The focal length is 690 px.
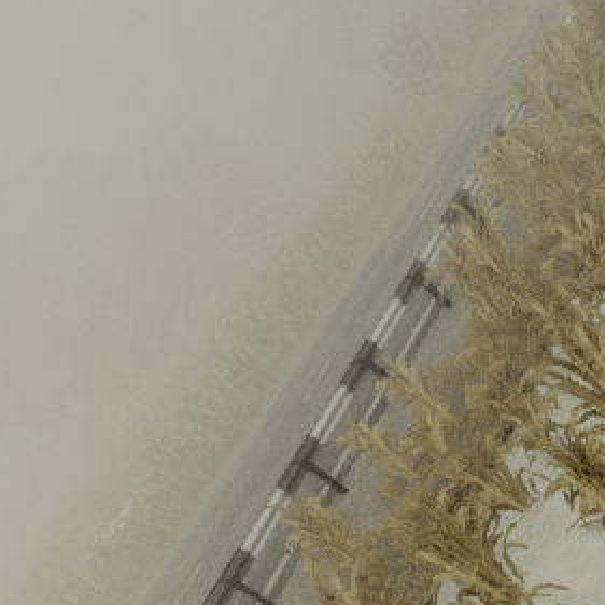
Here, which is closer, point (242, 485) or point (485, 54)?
point (242, 485)

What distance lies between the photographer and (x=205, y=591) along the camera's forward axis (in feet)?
38.1

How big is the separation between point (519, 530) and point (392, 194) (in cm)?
2041

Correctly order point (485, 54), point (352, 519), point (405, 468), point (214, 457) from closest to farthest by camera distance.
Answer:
1. point (405, 468)
2. point (352, 519)
3. point (214, 457)
4. point (485, 54)

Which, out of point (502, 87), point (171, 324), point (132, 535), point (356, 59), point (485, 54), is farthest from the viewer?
point (356, 59)

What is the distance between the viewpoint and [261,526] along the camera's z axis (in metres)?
9.65

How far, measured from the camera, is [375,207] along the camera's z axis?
81.6ft

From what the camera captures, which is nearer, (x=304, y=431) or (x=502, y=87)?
(x=304, y=431)

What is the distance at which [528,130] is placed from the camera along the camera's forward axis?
36.6 feet

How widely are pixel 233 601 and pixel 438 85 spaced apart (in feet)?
108

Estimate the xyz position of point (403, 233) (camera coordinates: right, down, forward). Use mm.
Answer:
(2744, -1706, 18819)

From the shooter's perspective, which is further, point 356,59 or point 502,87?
point 356,59

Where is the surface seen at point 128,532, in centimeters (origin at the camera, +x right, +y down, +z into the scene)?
(-454, 610, 1803)

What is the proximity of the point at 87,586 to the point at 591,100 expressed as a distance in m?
17.1

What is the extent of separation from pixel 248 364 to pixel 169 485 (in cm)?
452
